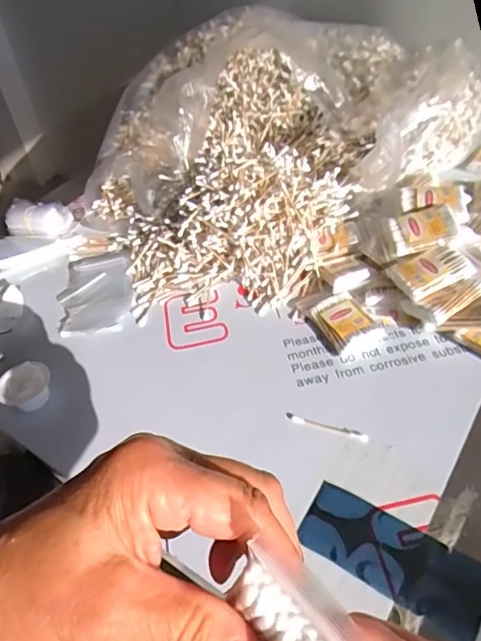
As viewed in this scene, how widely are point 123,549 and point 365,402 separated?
14.81 inches

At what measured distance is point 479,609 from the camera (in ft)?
1.25

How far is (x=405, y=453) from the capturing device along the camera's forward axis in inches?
18.52

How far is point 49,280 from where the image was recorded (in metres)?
0.73

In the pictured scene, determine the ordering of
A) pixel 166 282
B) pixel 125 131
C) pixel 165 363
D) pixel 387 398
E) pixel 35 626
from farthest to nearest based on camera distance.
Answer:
pixel 125 131
pixel 166 282
pixel 165 363
pixel 387 398
pixel 35 626

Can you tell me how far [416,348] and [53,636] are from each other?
46.6cm

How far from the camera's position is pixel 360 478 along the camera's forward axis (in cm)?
46.0

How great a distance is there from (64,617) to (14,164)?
6.052 feet

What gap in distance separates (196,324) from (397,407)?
0.801ft

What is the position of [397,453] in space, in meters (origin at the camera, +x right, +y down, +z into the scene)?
(0.143, 0.122, 0.472)

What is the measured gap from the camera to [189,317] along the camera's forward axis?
0.62 m

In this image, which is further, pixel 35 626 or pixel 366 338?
pixel 366 338

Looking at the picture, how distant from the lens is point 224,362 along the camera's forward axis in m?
0.57

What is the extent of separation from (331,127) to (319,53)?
0.553 feet

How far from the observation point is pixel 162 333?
0.61 m

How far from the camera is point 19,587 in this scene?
6.57 inches

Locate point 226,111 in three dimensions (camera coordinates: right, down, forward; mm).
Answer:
(-23, -348, 851)

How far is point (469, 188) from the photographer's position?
2.294ft

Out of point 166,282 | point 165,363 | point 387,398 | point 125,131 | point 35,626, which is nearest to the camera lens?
point 35,626

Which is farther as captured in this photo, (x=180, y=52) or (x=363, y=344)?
(x=180, y=52)

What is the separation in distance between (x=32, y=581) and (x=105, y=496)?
0.109 ft

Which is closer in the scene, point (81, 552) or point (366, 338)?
point (81, 552)

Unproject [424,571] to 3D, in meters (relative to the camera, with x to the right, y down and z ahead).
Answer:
(0.142, 0.195, 0.401)
